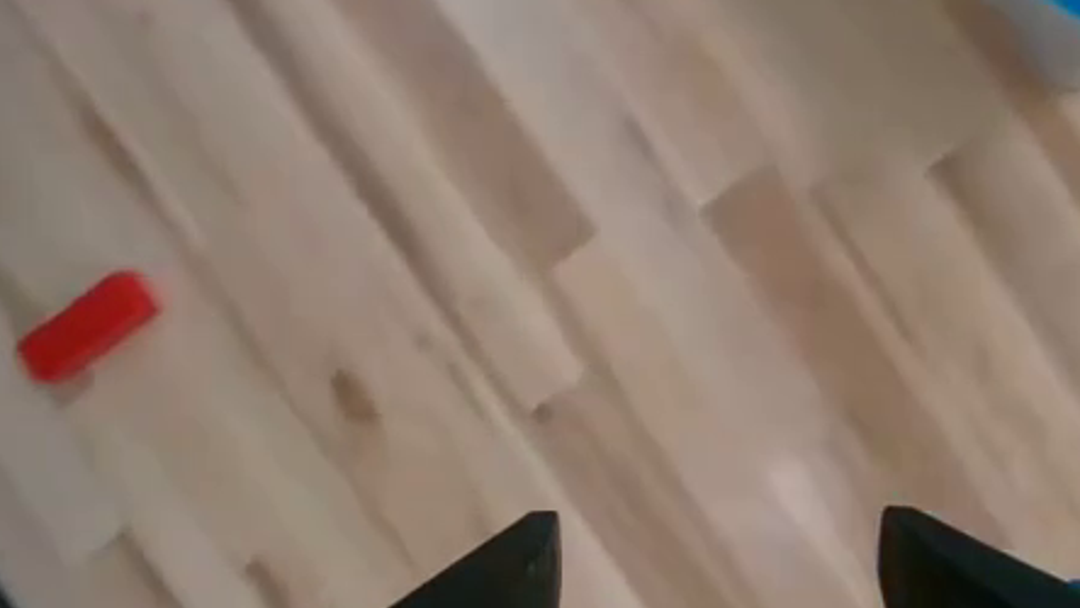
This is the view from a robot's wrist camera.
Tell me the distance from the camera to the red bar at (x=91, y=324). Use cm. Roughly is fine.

approx. 40 centimeters

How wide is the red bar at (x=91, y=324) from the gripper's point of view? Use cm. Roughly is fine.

approx. 3 centimeters

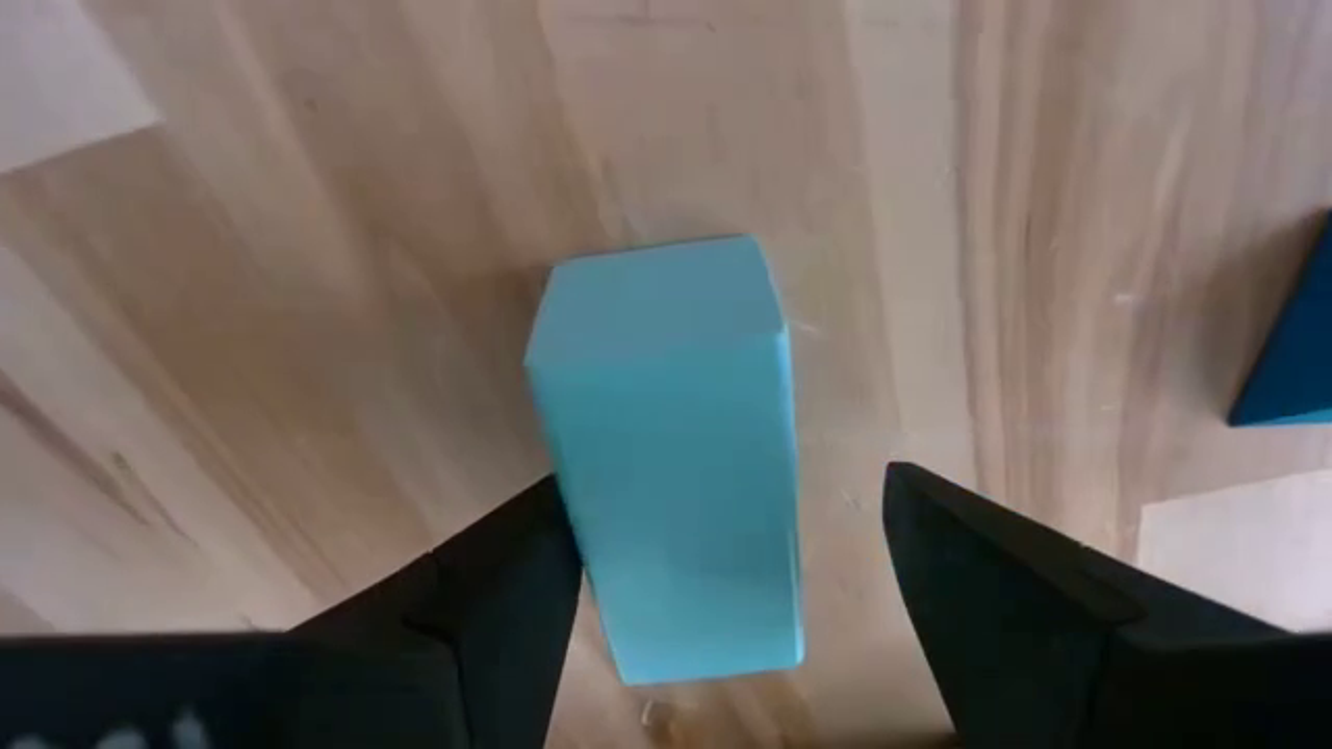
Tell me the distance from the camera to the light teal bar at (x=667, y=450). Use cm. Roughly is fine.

approx. 8 centimeters

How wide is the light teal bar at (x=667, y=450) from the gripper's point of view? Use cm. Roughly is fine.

approx. 3 centimeters

